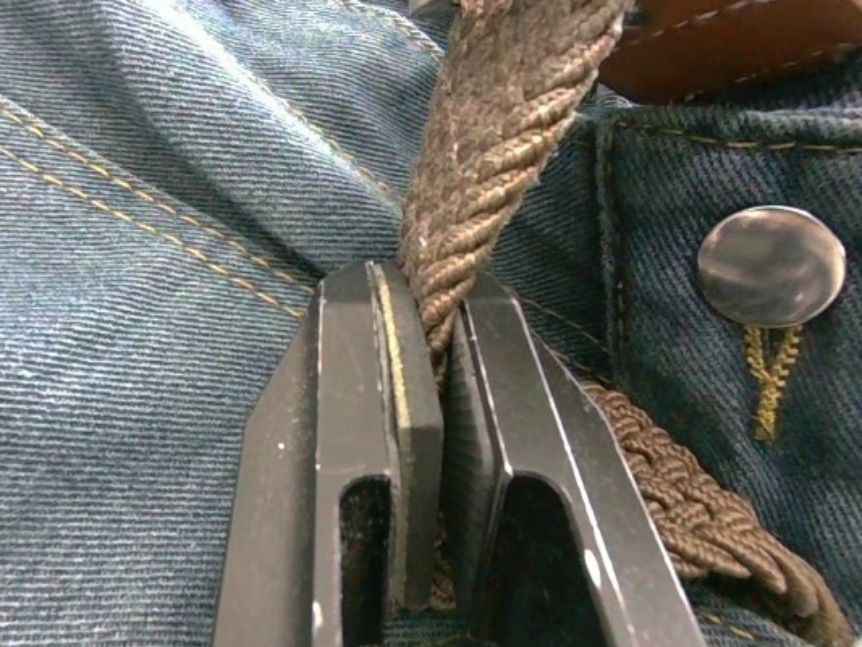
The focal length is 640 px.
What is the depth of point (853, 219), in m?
0.075
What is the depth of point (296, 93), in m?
0.114
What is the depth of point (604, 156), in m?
0.096
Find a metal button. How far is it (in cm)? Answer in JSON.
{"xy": [772, 261], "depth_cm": 7.9}
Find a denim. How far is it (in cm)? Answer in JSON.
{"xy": [138, 109], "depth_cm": 10.7}
